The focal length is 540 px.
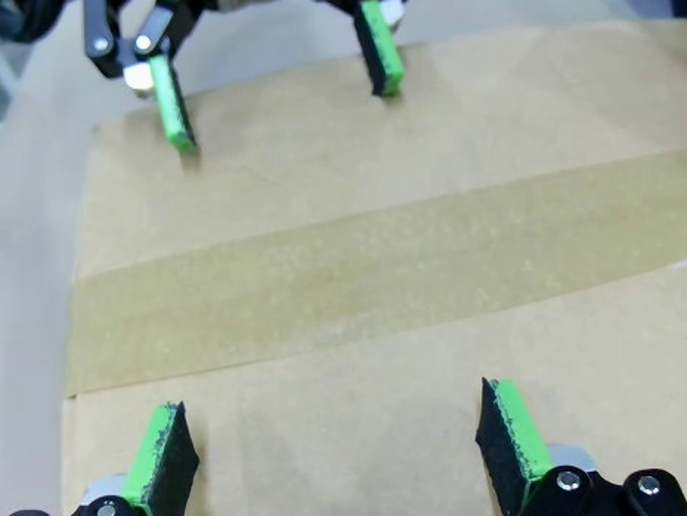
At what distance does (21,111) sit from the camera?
443mm

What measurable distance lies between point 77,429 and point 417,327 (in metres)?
0.117

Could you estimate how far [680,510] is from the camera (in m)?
0.077

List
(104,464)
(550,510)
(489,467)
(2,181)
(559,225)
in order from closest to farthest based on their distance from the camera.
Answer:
(550,510) < (489,467) < (104,464) < (559,225) < (2,181)

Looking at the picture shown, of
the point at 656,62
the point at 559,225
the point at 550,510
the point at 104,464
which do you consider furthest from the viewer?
the point at 656,62

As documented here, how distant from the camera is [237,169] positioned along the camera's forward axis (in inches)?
8.44

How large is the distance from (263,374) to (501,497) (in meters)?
0.081

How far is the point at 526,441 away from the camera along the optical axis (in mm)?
108

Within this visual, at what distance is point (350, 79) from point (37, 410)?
25.8 centimetres

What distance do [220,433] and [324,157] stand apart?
0.372 feet

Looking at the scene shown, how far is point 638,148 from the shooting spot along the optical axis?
7.82 inches

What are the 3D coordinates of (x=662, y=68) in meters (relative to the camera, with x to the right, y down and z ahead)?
(0.160, -0.095, 0.225)

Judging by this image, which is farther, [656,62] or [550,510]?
[656,62]

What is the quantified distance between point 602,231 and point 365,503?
0.123 m

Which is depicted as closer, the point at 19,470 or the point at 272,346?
the point at 272,346

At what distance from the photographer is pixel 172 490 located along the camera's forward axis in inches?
4.53

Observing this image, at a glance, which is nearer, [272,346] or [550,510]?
[550,510]

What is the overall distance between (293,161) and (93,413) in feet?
0.397

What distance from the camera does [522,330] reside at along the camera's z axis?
6.36 inches

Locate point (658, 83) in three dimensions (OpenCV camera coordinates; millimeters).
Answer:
(152, -85, 220)

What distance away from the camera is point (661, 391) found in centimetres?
14.4

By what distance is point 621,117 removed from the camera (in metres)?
0.209

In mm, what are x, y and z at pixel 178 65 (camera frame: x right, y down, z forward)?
(-145, -173, 445)
